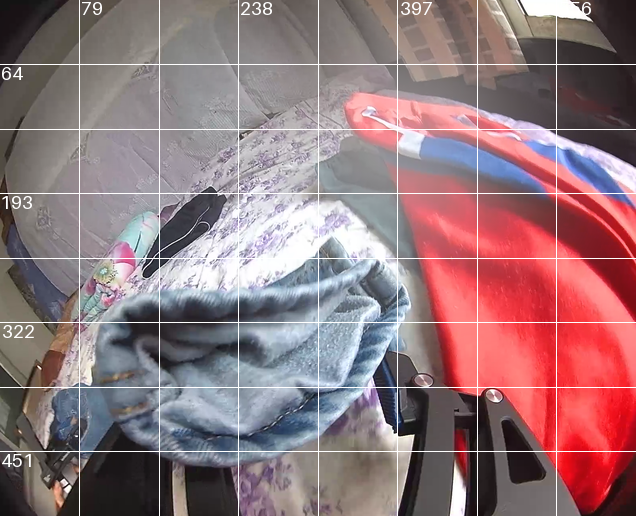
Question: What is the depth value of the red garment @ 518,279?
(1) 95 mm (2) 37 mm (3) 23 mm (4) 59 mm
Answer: 1

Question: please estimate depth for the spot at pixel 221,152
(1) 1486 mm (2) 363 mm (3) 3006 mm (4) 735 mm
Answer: 4

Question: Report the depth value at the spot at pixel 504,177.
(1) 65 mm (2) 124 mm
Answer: 2

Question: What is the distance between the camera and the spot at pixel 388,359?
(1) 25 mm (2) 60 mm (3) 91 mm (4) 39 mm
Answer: 3

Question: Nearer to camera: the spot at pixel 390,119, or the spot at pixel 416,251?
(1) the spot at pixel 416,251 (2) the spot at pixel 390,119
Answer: 1

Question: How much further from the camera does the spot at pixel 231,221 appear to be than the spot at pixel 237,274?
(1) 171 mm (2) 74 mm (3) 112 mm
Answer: 1

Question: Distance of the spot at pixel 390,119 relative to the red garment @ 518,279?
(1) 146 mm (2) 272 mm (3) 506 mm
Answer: 2

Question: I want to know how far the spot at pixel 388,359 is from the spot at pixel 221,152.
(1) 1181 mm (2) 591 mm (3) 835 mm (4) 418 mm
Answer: 3

